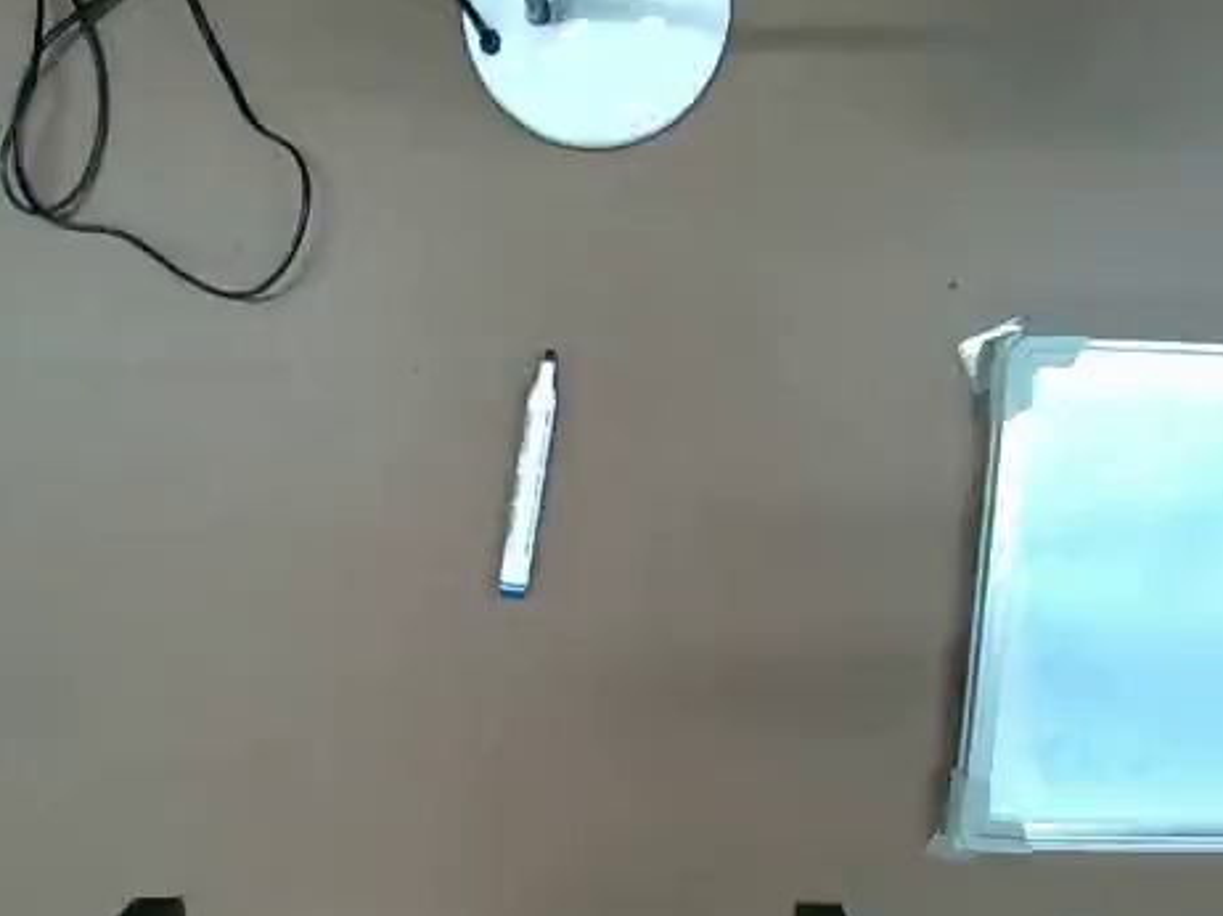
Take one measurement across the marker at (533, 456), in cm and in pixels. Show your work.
True size: about 13.6 cm
Edges: (511, 598), (550, 352)
Apparent size = sqrt((550 - 511)^2 + (598 - 352)^2) = 249 px
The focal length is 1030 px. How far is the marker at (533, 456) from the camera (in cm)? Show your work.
Distance from the camera = focal length * true size / apparent size = 1030 * 13.6 / 249 = 56.3 cm
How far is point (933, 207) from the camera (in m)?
0.553
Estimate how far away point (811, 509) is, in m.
0.577
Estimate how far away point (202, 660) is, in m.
0.584
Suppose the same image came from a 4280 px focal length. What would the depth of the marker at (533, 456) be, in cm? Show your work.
Distance from the camera = focal length * true size / apparent size = 4280 * 13.6 / 249 = 233.8 cm
